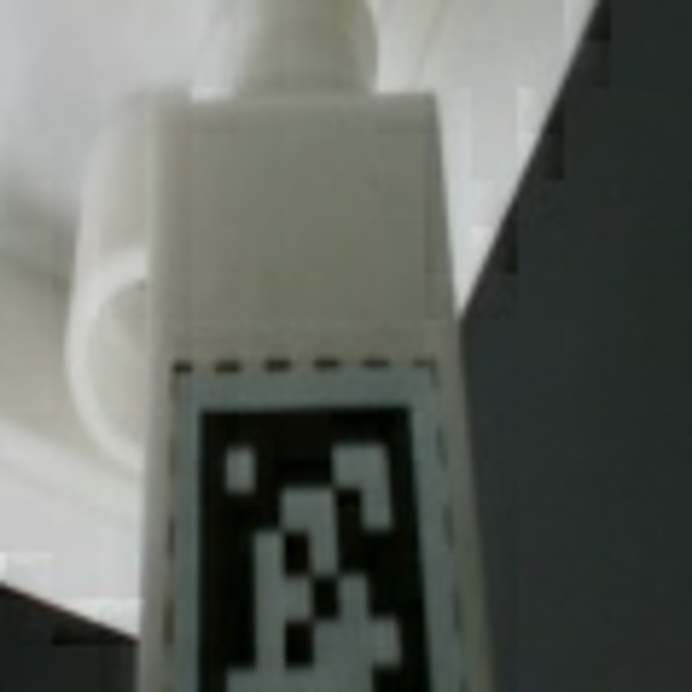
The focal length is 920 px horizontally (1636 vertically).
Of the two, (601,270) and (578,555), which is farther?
(578,555)

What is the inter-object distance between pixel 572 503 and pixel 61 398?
0.409 ft

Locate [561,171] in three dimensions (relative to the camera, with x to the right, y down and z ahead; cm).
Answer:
(4.3, -1.9, 19.1)

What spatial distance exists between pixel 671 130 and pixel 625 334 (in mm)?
30

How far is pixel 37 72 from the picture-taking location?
16.9 centimetres

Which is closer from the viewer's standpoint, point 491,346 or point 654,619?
point 491,346

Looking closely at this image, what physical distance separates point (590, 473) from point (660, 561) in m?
0.029

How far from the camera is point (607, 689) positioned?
261 mm

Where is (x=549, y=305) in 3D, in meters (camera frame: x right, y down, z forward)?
(0.043, -0.005, 0.205)

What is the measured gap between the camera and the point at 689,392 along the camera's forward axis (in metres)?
0.218

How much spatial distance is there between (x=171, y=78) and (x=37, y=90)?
2.5 centimetres

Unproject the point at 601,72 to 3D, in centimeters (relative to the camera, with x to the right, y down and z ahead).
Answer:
(4.8, -2.9, 18.3)

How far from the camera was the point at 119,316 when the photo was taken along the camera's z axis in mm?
168

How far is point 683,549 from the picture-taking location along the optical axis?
239 mm

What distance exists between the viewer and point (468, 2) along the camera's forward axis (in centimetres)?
14.1

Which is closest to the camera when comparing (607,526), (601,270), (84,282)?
(84,282)

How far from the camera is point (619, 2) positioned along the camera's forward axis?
0.581 feet

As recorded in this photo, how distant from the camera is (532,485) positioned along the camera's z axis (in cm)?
22.6

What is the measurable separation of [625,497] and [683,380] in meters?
0.023

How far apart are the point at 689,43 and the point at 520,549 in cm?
8.3

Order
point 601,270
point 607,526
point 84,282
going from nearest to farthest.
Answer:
point 84,282, point 601,270, point 607,526

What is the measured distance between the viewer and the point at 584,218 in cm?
19.6

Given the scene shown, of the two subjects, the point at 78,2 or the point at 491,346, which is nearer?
the point at 78,2
